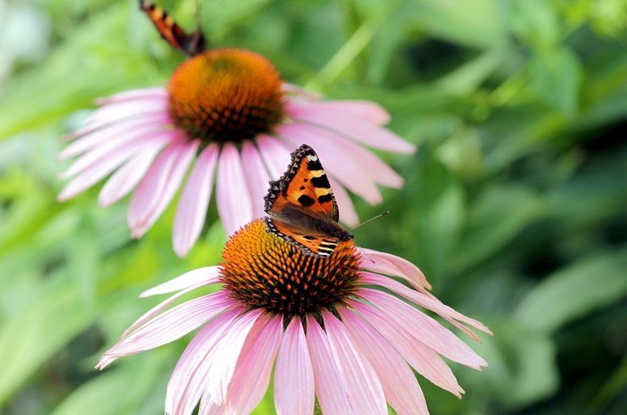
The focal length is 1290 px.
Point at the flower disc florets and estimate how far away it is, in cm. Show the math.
Location: (286, 273)
Edge pixels: (222, 264), (356, 285)
Apparent size = √((356 − 222)² + (285 − 264)²) = 136 px
True size ≈ 3.4 cm
Depth = focal length × true size ÷ apparent size = 1290 × 3.4 ÷ 136 = 32.2 cm
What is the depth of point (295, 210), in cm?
32.1
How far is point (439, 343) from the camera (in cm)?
29.8
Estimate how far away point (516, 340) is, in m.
0.543
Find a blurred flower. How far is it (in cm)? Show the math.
Location: (227, 141)
Edge pixels: (61, 154), (410, 144)
Apparent size = √((410 − 61)² + (154 − 144)²) = 349 px
True size ≈ 11.1 cm
Depth = focal length × true size ÷ apparent size = 1290 × 11.1 ÷ 349 = 41.0 cm
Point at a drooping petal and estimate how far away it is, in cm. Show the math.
Location: (168, 326)
Edge pixels: (98, 365), (230, 299)
Apparent size = √((230 − 98)² + (365 − 299)²) = 148 px
True size ≈ 3.5 cm
Depth = focal length × true size ÷ apparent size = 1290 × 3.5 ÷ 148 = 30.5 cm
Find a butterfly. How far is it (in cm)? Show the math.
Location: (304, 207)
Edge pixels: (291, 153), (317, 256)
Apparent size = √((317 − 291)² + (256 − 153)²) = 106 px
True size ≈ 2.7 cm
Depth = focal length × true size ÷ apparent size = 1290 × 2.7 ÷ 106 = 32.9 cm
